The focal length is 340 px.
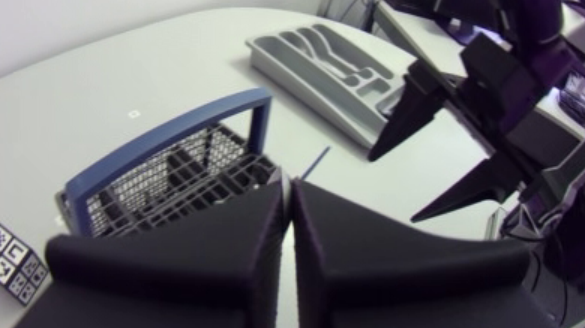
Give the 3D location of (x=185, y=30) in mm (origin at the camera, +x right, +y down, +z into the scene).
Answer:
(-268, -323, 763)

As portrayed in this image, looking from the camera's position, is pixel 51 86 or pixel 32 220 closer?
pixel 32 220

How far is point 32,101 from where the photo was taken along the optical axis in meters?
0.474

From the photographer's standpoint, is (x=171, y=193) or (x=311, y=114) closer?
(x=171, y=193)

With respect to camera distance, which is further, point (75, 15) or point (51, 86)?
point (75, 15)

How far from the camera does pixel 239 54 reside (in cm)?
75.1

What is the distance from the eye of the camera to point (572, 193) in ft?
1.246

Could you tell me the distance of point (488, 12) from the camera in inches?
47.56

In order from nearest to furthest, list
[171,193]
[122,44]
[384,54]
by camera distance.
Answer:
[171,193], [122,44], [384,54]

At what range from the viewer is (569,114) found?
116.0 cm

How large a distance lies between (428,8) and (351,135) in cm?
111.4

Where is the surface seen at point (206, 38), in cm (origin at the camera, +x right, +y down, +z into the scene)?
(-21.1, -30.1, 76.4)

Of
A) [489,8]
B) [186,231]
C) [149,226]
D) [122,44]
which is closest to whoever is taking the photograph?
[186,231]

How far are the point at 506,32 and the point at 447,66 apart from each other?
0.948 m

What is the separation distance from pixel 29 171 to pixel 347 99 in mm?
601

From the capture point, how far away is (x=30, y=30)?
493 mm

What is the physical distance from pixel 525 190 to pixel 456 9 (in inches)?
49.90

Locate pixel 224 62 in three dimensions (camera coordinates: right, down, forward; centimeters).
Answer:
(-15.1, -22.1, 71.0)

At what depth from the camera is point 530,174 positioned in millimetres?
212

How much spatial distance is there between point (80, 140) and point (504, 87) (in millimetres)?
548

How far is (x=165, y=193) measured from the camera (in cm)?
32.2

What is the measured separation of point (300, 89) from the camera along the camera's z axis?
660 mm

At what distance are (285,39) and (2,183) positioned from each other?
0.681 meters
